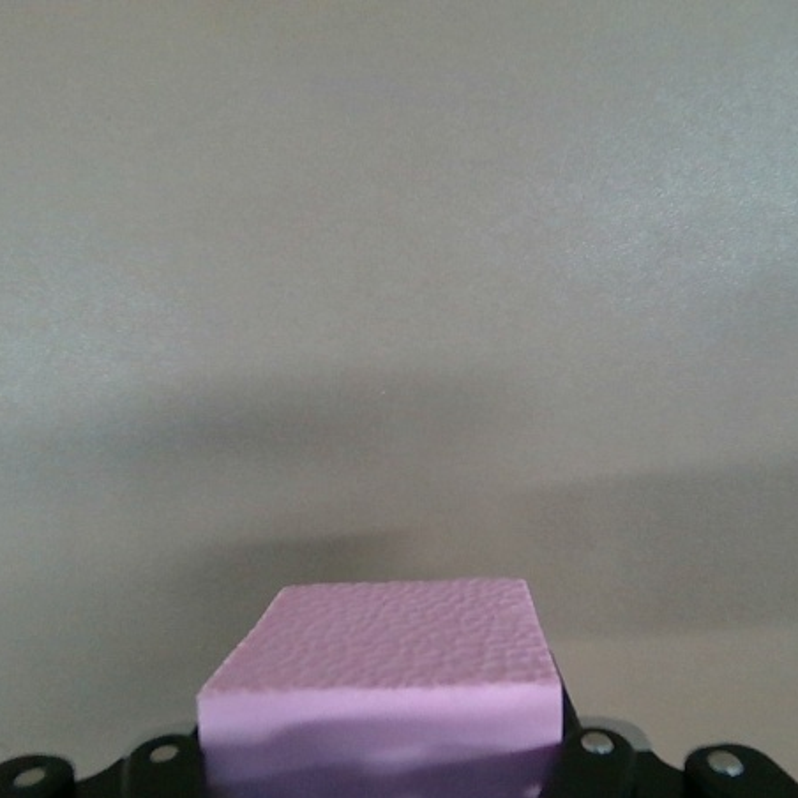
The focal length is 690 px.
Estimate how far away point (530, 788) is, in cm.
11.3
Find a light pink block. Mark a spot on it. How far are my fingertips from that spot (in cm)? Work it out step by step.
Where the fingertips would meet: pixel (400, 675), depth ≈ 16.4 cm
Light pink block: pixel (380, 714), depth ≈ 11.1 cm
Ahead = object depth − fingertip depth = 11.1 − 16.4 = -5.3 cm
Right of the fingertips ≈ 0.0 cm
Down from the fingertips ≈ -1.3 cm
Total distance = √(ahead² + right² + down²) = √((-5.3)² + 0.0² + (-1.3)²) = 5.5 cm
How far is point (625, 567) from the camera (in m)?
0.269
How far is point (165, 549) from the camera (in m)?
0.277
